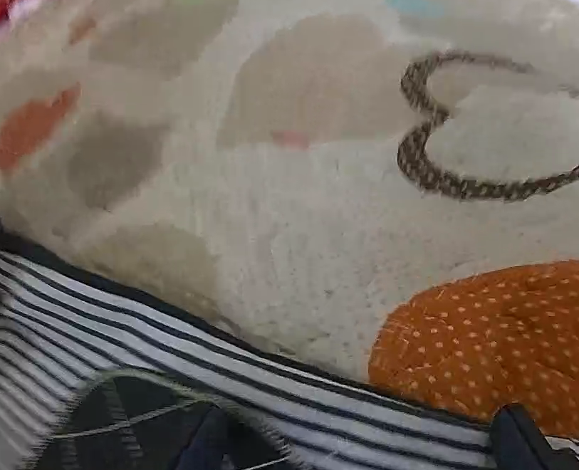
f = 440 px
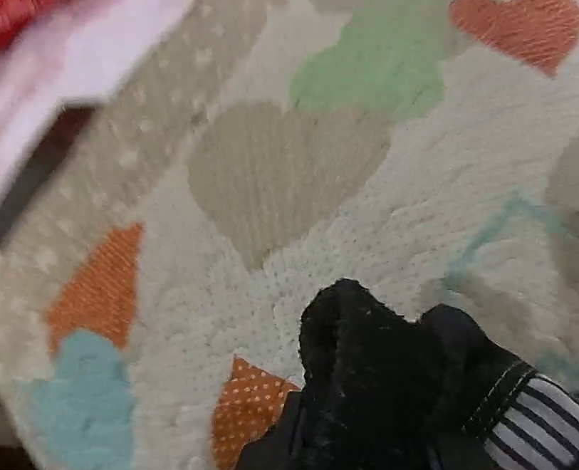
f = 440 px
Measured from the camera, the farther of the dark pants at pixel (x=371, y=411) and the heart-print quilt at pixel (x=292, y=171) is the heart-print quilt.
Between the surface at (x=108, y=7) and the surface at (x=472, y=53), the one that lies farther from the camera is the surface at (x=108, y=7).
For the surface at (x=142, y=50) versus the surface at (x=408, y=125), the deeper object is the surface at (x=142, y=50).
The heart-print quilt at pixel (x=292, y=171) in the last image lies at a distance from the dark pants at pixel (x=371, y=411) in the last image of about 6.0 inches.
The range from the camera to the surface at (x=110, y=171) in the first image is 8.5 inches.
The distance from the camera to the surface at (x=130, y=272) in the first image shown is 6.9 inches.
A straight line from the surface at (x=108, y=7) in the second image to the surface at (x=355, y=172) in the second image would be 17.6 inches long.
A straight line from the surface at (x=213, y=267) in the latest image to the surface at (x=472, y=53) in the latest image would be 7.1 inches long.
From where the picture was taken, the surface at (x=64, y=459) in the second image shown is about 7.9 inches away.
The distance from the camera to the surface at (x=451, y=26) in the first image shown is 9.1 inches.
